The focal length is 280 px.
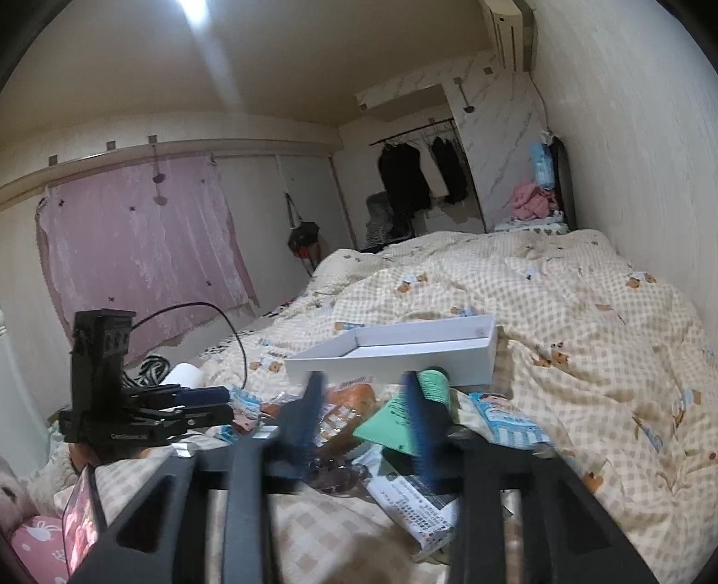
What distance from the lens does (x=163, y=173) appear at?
1.431m

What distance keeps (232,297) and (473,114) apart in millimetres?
2264

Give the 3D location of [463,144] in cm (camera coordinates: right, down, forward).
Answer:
(81.3, -116.3, 189.8)

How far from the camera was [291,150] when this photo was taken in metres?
2.439

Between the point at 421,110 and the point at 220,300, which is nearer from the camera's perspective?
the point at 220,300

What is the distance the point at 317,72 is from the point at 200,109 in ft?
2.974

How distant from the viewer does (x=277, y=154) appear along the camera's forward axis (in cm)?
235.3

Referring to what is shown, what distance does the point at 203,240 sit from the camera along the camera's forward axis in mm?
1694

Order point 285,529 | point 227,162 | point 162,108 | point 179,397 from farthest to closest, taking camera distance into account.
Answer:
1. point 227,162
2. point 162,108
3. point 179,397
4. point 285,529

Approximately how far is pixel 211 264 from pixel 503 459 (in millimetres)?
1990

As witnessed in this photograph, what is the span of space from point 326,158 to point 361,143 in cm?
44.9

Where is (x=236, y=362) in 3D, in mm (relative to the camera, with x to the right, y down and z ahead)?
(-311, 174, 652)

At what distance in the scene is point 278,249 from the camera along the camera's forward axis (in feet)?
7.565

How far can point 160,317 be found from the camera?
4.579ft

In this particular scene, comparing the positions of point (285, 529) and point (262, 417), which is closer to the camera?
point (285, 529)

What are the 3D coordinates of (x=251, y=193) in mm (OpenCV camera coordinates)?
(-876, -810, 2108)

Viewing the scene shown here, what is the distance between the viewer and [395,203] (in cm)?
256.9

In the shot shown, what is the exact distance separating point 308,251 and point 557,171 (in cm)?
204.0

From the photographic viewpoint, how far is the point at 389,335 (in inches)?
19.66

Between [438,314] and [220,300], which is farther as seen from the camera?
[220,300]

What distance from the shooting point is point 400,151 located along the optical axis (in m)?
2.371

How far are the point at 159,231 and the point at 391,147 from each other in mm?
2094

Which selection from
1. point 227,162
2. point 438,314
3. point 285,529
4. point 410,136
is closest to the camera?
point 285,529
